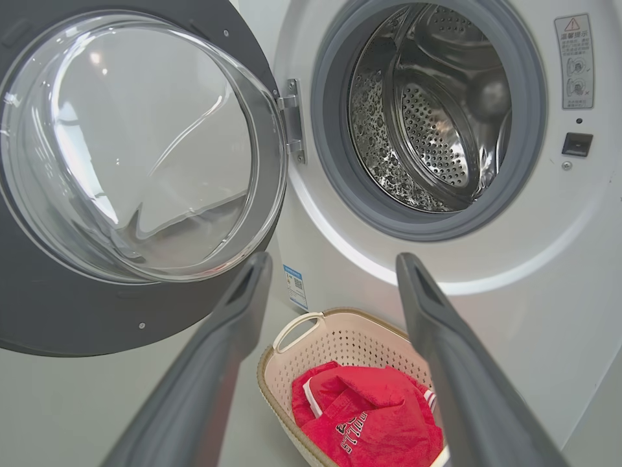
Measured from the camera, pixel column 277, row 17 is 45 cm away.
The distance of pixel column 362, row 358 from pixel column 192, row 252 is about 38 cm.
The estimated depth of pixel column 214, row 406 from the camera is 7 cm.
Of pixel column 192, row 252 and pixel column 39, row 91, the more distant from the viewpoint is pixel column 192, row 252.
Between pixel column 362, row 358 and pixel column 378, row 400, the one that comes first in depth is pixel column 378, row 400.
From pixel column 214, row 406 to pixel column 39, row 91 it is 33 cm.
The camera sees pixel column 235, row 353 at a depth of 8 cm.
